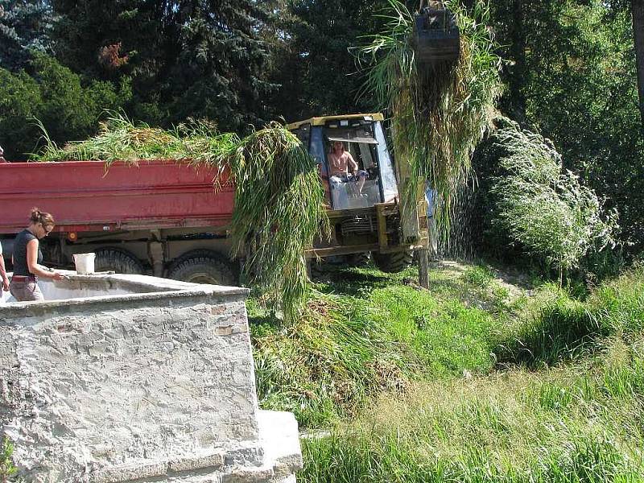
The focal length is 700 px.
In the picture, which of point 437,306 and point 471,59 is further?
point 437,306

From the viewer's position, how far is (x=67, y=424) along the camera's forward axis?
3998 mm

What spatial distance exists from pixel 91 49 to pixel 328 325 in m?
13.5

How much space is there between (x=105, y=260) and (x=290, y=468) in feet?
19.5

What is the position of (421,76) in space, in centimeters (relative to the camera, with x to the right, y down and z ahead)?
(116, -193, 823)

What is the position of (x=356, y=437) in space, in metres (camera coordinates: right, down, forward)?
(0.30, 1.70, 6.09)

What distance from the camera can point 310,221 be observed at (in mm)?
8094

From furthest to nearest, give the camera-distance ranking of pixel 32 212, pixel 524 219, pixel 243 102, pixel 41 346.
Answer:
pixel 243 102, pixel 524 219, pixel 32 212, pixel 41 346

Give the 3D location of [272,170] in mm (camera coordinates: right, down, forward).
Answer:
(-569, -819, 8094)

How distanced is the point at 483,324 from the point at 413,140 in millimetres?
3655

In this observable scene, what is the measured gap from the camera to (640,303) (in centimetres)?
926

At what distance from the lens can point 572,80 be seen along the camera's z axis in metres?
18.9

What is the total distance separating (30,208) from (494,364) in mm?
6582

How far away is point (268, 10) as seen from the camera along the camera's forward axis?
2097cm

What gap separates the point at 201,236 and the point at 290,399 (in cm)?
322

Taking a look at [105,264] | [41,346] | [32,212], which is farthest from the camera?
[105,264]

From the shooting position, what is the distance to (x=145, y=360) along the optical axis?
414 centimetres

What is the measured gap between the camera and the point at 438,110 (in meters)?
8.41

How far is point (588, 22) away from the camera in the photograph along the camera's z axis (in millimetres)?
18828

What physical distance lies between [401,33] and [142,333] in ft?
18.2

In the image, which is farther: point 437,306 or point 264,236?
point 437,306

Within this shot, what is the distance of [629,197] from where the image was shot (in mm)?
17469

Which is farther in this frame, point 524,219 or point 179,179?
point 524,219
